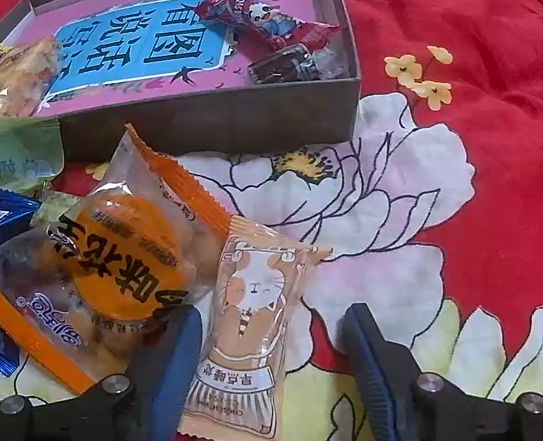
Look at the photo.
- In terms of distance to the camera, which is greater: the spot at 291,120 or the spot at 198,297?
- My answer is the spot at 291,120.
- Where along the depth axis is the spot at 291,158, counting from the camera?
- Around 15.6 cm.
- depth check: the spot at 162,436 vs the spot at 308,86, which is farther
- The farther one is the spot at 308,86.
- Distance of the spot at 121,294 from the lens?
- I'd estimate 10.8 cm.
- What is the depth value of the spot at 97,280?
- 10.8 cm.
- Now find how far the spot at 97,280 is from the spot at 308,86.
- About 10.4 cm, straight-line.
